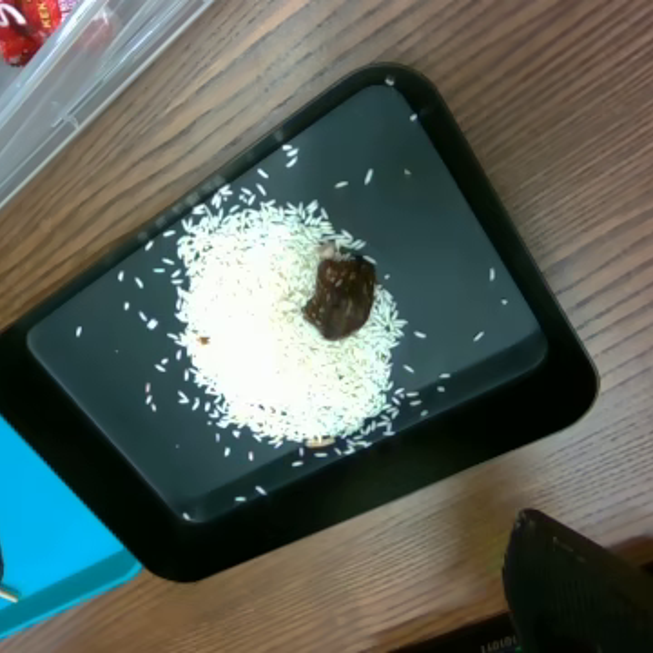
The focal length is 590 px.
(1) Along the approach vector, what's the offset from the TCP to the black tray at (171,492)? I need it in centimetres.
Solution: Around 23.0 centimeters
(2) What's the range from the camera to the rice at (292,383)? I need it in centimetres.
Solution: Around 33.0 centimeters
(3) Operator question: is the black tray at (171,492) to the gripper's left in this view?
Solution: Yes
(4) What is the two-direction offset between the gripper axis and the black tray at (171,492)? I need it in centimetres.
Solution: 5.2 centimeters left / 18.6 centimeters down
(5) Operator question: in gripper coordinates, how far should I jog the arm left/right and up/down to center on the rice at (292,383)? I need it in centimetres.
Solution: 2.3 centimeters right / 9.6 centimeters down
